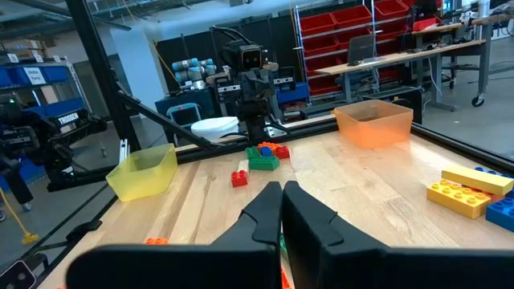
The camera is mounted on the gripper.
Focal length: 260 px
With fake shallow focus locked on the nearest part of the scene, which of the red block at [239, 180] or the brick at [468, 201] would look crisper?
the brick
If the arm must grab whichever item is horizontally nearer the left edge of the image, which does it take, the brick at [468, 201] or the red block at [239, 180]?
the red block
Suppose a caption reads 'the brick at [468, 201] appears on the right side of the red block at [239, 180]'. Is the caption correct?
yes
